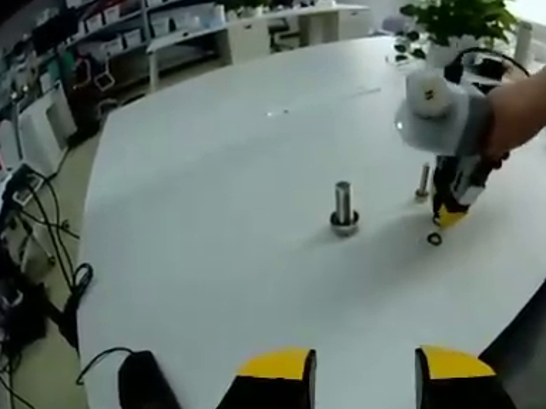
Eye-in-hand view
Report the depth value at the stud at (x=344, y=210).

34.7 centimetres

Please determine how far apart the black mouse at (x=148, y=395) and the potted plant at (x=462, y=12) are.

117.1 centimetres

Depth-wise, the spot at pixel (x=448, y=3) or the spot at pixel (x=140, y=356): which comes first?

The spot at pixel (x=140, y=356)

